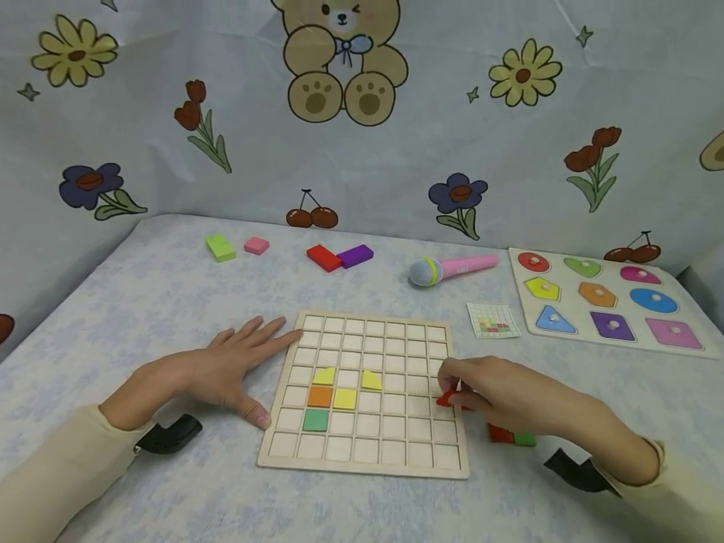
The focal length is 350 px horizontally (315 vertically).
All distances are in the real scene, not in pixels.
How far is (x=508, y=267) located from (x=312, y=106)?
0.439m

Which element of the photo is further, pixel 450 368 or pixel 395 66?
pixel 395 66

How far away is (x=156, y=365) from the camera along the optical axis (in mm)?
349

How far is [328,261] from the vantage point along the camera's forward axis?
0.607 m

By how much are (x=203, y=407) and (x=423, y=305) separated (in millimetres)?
330

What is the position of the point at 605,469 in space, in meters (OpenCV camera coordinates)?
(0.211, 0.191, 0.296)

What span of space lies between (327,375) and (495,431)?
0.694ft

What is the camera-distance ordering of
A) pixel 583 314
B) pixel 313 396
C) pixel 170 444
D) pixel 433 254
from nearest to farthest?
1. pixel 170 444
2. pixel 313 396
3. pixel 583 314
4. pixel 433 254

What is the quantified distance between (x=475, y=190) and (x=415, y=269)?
0.606ft

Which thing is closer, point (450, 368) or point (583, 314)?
point (450, 368)

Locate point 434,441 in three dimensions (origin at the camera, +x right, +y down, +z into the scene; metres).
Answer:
(0.081, 0.211, 0.393)

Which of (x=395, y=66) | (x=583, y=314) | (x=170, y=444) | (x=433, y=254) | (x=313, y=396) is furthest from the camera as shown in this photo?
(x=433, y=254)

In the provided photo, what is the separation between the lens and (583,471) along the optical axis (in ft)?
1.093

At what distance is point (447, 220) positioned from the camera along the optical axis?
0.644 m

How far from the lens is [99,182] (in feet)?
1.849

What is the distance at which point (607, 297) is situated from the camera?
1.883ft

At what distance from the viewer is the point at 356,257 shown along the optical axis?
615 millimetres

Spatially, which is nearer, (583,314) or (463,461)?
(463,461)

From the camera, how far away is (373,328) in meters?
0.511

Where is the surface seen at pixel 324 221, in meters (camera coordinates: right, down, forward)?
(-0.071, -0.106, 0.686)

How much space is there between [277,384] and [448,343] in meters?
0.236

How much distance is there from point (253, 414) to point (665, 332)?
0.609 meters

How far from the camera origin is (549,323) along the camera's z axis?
530mm
